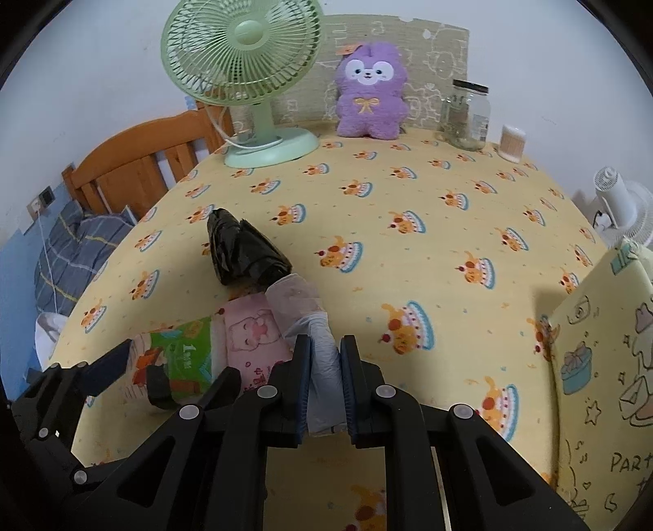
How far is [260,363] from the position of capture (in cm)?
13.2

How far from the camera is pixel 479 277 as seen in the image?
0.18 meters

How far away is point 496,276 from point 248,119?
61.4 cm

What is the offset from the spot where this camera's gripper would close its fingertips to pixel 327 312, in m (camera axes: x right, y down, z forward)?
(0.001, -0.015, 0.039)

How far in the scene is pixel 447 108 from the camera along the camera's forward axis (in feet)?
1.17

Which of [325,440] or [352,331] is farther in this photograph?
[352,331]

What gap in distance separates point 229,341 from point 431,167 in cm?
34.2

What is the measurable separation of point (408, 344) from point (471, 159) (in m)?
0.38

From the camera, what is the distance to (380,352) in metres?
0.14

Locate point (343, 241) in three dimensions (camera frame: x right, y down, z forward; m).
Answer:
(0.017, -0.034, 0.216)

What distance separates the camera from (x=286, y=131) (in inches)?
16.38

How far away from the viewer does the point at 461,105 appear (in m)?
0.33

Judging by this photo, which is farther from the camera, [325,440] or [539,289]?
[539,289]

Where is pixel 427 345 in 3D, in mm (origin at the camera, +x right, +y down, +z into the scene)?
(64, 41, 144)

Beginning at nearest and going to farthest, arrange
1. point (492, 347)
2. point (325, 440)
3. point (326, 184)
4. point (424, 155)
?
point (325, 440)
point (492, 347)
point (326, 184)
point (424, 155)

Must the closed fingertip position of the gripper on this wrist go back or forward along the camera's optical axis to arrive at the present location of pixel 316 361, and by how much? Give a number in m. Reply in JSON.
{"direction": "back", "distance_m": 0.019}

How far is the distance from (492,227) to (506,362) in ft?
0.50

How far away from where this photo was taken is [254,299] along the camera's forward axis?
16.1 cm

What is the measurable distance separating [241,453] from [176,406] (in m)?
0.09

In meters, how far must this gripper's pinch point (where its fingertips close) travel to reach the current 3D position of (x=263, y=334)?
0.04

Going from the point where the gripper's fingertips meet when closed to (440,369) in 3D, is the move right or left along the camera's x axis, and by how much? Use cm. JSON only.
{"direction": "right", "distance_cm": 6.9}

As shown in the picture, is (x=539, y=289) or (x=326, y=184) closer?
(x=539, y=289)

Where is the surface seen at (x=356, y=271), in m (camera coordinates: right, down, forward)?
(0.024, -0.006, 0.191)

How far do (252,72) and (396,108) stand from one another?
26.9 centimetres

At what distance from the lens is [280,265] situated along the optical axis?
162 millimetres

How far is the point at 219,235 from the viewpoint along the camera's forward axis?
0.520 ft

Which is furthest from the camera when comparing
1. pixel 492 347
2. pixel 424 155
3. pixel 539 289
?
pixel 424 155
